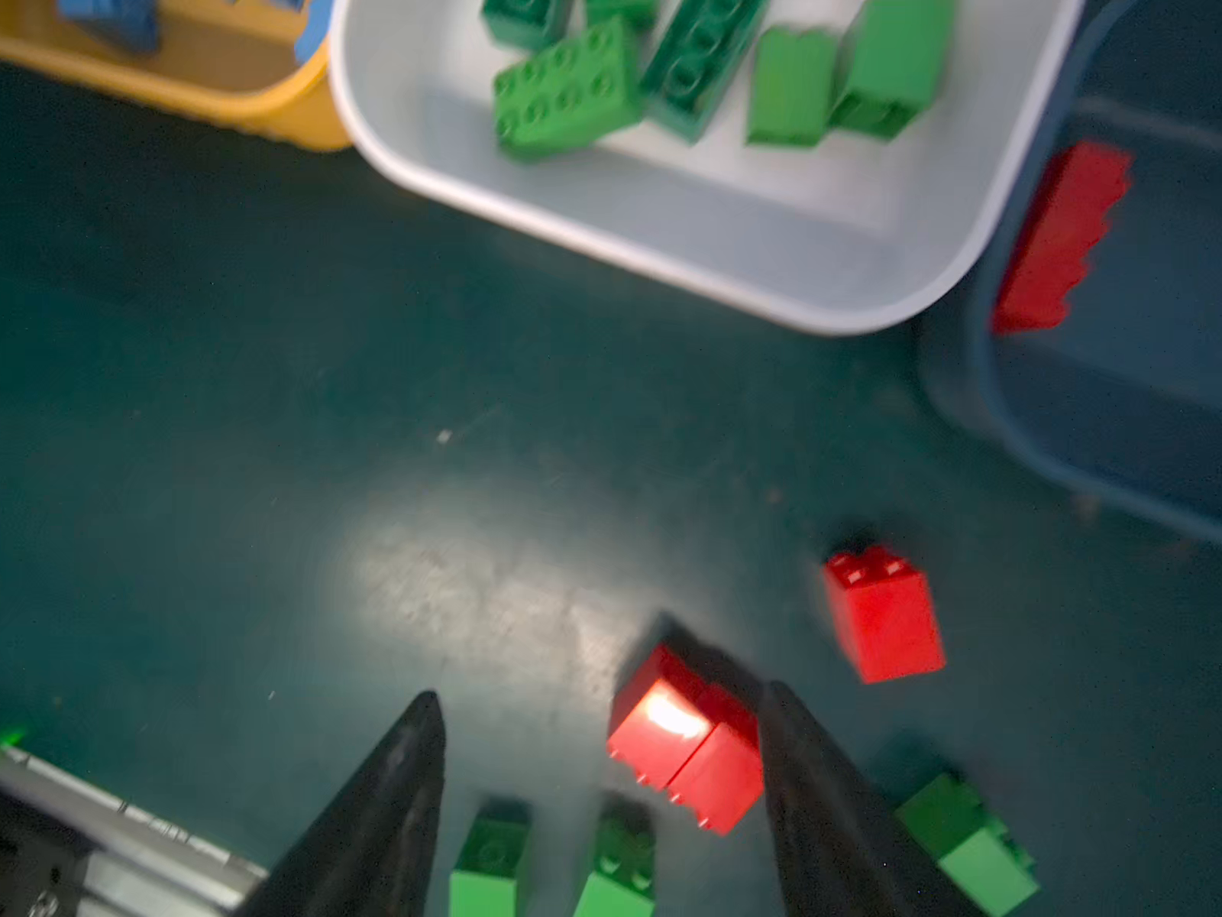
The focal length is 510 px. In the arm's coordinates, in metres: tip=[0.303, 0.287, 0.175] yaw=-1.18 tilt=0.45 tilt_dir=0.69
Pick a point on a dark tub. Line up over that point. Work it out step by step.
Dark tub: pixel (1155, 453)
Going straight down, the gripper lands at: (630, 517)
Gap right in the image ≈ 0.227 m
Gap up in the image ≈ 0.032 m
Image right, in the arm's axes = (cos(yaw), sin(yaw)) = (cos(-1.18), sin(-1.18)) = (0.381, -0.925)
Image up, in the arm's axes = (-sin(yaw), cos(yaw)) = (0.925, 0.381)
Move = gap right * image right + gap up * image up = 0.227 * (0.381, -0.925) + 0.032 * (0.925, 0.381) = (0.116, -0.198) m
Target = tip + move = (0.303, 0.287) + (0.116, -0.198) = (0.419, 0.089) m
Distance to move = sqrt(0.116^2 + (-0.198)^2) = 0.229 m
Lined up to begin with (within 0.02 m)? 0.229 >= 0.02, so no
